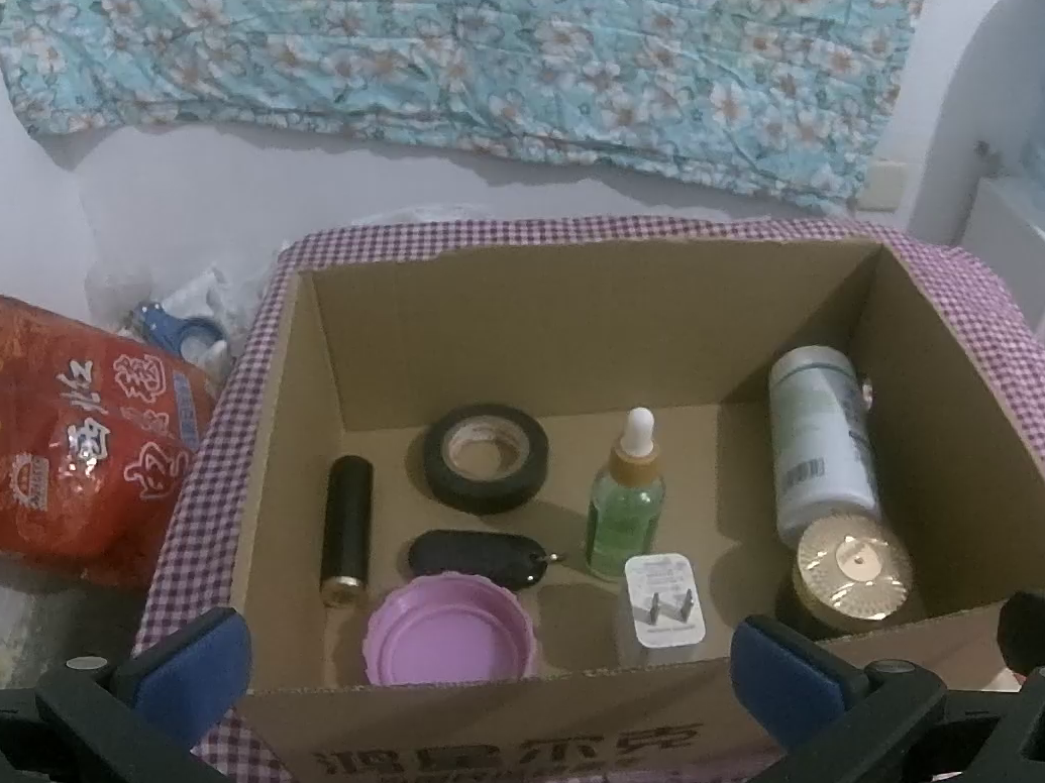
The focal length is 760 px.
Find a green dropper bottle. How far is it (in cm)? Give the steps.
Position in the image: (626, 510)
Edges: (592, 488), (664, 501)
Size in the image = √((664 - 592)² + (501 - 488)²) = 73 px
Physical size ≈ 3.0 cm
Depth = focal length · physical size / size in the image = 760 · 3.0 / 73 = 31.2 cm
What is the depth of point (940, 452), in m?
0.31
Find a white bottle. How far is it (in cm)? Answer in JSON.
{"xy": [823, 444], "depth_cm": 32.5}
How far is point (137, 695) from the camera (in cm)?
8.9
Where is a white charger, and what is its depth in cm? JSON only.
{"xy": [666, 610], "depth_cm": 27.6}
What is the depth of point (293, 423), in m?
0.29
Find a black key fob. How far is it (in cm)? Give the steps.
Position in the image: (475, 560)
Edges: (406, 550), (549, 567)
Size in the image = √((549 - 406)² + (567 - 550)²) = 144 px
Physical size ≈ 6.5 cm
Depth = focal length · physical size / size in the image = 760 · 6.5 / 144 = 34.3 cm
